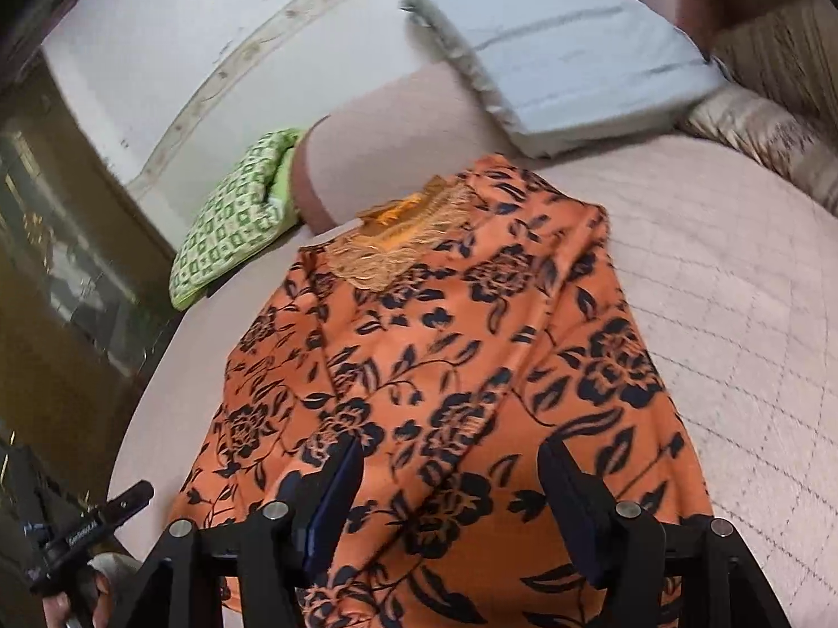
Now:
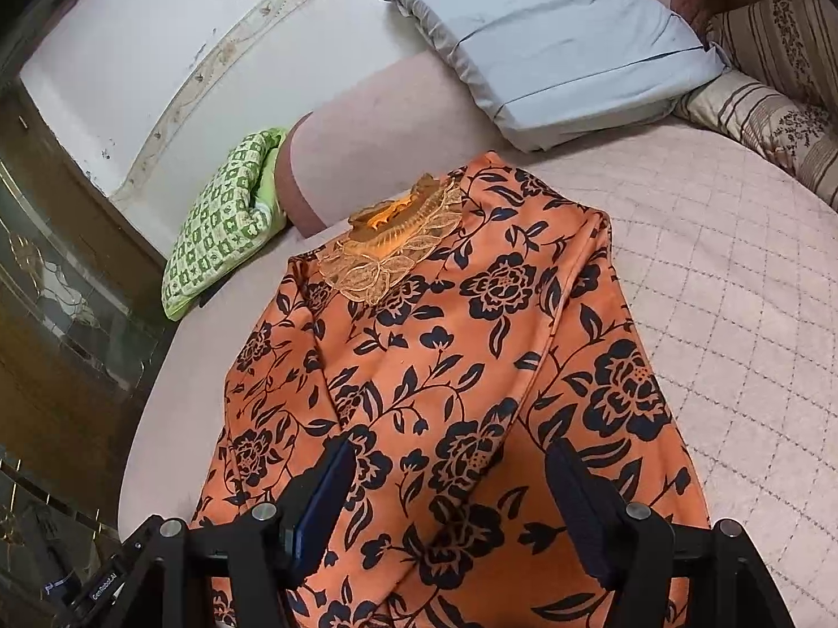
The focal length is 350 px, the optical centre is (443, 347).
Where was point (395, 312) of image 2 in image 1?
[398, 296]
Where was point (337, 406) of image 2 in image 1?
[335, 382]
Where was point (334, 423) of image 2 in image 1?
[331, 396]
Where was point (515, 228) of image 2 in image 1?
[517, 221]
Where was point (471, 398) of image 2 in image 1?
[468, 372]
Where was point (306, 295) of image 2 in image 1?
[313, 283]
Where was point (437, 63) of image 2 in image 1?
[452, 71]
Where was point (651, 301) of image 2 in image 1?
[645, 287]
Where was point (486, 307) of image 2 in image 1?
[486, 291]
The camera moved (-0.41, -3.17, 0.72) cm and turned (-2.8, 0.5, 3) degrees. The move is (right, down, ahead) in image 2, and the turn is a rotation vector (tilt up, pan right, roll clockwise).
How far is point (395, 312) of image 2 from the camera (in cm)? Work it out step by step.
Match in image 1: (398, 296)
Lens distortion: small
With the camera's turn undone = (398, 296) rotated by (2.8, -0.5, -3) degrees = (391, 281)
Disparity in y = 281 - 312 = -31 px
Pixels from centre = 281 - 347 = -66 px
Depth = (focal length * move down - pixels from centre * move ahead) / disparity = (350 * (-3.17) - (-66) * 0.72) / (-31) = (-1109.5 - (-47.52)) / (-31) = -1061.98 / (-31) = 34.3 cm
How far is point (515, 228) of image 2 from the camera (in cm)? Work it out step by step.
Match in image 1: (517, 221)
Lens distortion: too large to triangulate
Estimated depth: about 30.8 cm
